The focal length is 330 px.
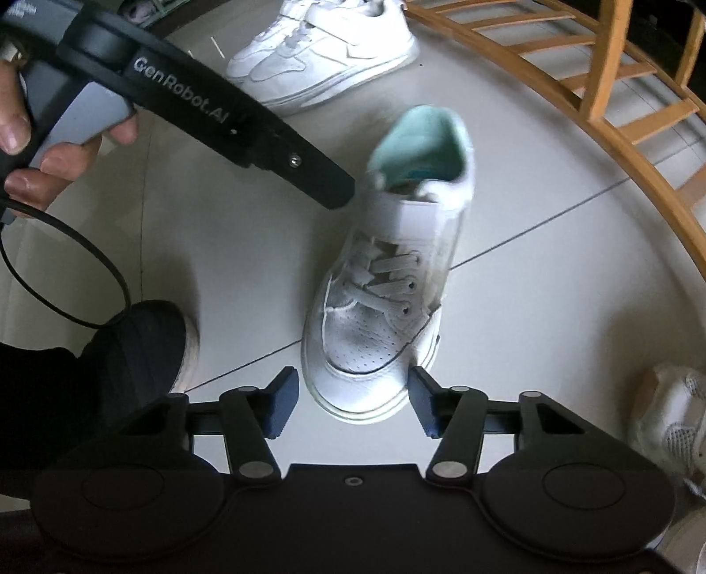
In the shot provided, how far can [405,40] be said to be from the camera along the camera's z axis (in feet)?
0.895

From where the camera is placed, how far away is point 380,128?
0.870 feet

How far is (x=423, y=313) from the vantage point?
150 millimetres

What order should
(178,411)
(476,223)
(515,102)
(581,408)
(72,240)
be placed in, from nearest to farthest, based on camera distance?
(178,411), (581,408), (476,223), (515,102), (72,240)

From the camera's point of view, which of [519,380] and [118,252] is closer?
[519,380]

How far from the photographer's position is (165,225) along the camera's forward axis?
28.6 cm

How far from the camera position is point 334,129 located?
0.279m

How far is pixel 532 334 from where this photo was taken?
16.8 centimetres

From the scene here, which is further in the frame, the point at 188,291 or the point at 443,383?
the point at 188,291

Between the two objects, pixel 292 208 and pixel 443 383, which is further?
pixel 292 208

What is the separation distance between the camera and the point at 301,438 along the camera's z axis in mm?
176

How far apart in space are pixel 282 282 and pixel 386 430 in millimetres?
118

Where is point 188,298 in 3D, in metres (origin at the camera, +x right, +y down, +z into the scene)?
(-0.130, 0.008, 0.239)

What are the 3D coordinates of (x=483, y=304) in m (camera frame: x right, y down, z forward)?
(0.076, 0.010, 0.183)

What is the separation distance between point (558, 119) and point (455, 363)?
0.786ft

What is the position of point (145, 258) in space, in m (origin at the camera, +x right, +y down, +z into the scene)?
(-0.201, -0.029, 0.275)

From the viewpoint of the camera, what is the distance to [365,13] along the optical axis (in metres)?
0.248

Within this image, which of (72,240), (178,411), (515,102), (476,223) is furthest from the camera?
(72,240)

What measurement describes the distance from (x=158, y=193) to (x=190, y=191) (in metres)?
0.058

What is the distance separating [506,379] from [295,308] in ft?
0.446

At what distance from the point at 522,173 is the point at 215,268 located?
246 millimetres

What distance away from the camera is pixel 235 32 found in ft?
1.697

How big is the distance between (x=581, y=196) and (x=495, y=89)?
14.5cm
